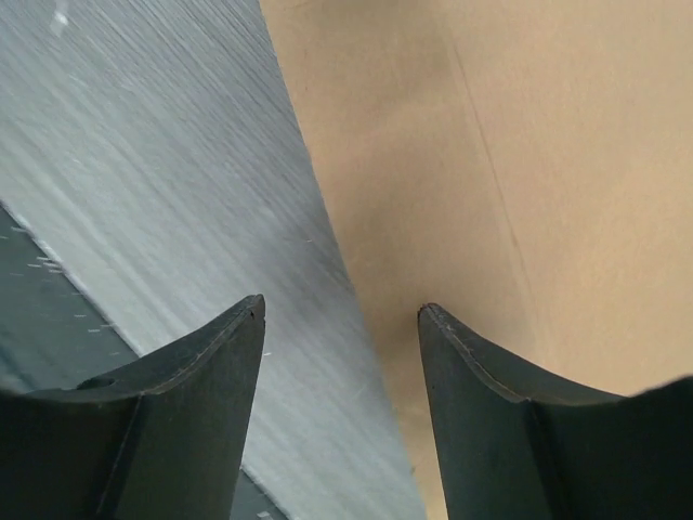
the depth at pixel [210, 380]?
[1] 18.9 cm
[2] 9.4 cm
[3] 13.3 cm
2
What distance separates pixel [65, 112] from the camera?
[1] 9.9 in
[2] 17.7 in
1
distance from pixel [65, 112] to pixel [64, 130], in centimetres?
1.1 cm
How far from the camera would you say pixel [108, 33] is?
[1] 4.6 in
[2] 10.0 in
2
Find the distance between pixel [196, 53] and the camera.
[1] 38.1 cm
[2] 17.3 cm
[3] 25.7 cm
3
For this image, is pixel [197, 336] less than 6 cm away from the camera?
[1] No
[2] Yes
1
